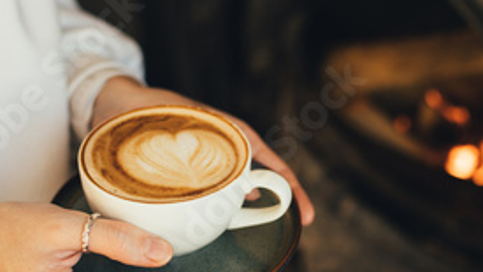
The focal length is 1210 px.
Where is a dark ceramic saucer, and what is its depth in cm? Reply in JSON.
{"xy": [199, 267], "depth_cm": 74.7}
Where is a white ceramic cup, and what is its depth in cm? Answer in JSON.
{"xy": [192, 211], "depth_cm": 72.0}
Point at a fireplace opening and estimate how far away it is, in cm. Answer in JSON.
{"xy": [390, 169], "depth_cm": 133.3}
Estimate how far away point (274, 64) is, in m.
1.282
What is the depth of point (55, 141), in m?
0.880
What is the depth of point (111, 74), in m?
0.899
